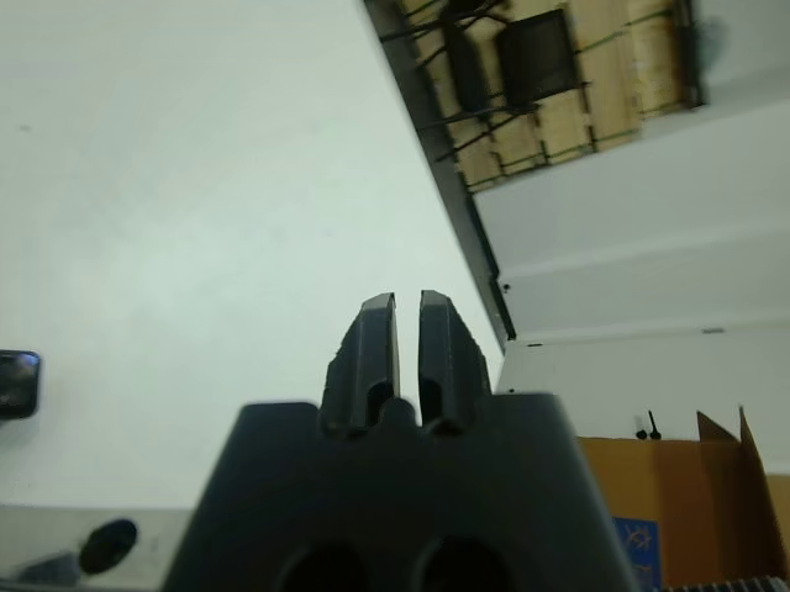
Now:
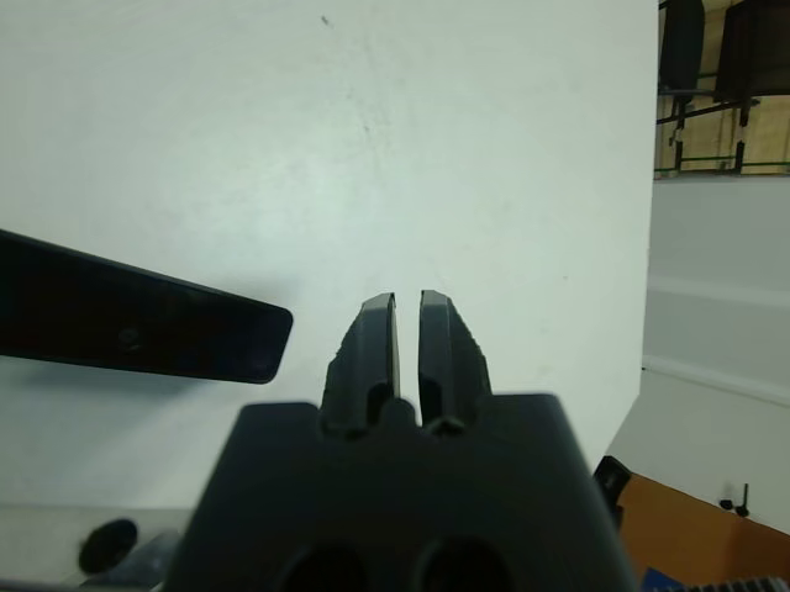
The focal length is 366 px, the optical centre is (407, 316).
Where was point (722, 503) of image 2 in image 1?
[638, 435]
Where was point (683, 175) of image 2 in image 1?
[510, 178]
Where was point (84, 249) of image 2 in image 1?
out of view
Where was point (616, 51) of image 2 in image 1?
[348, 96]
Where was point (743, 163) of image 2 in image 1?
[549, 156]
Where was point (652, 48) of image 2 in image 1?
[389, 88]
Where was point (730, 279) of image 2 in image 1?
[573, 249]
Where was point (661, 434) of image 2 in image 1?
[572, 394]
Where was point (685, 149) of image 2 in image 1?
[503, 157]
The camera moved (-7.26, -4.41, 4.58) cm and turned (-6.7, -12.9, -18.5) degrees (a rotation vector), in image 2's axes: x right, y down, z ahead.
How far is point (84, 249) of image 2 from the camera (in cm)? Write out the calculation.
In image 1: out of view, so can't triangulate
Estimated depth ≈ 10.0 cm
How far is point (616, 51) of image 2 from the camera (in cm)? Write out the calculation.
In image 1: (348, 96)
Lens distortion: small
Without the rotation = (348, 96) rotated by (6.7, 12.9, 18.5) degrees = (515, 36)
Parallax in x = 515 − 616 = -101 px
Pixels from centre = 515 − 407 = 108 px
Depth = (focal length × move right − pixels from centre × move ahead) ÷ parallax = (366 × (-7.26) − 108 × 4.58) ÷ (-101) = (-2657.16 − 494.64) ÷ (-101) = -3151.8 ÷ (-101) = 31.2 cm
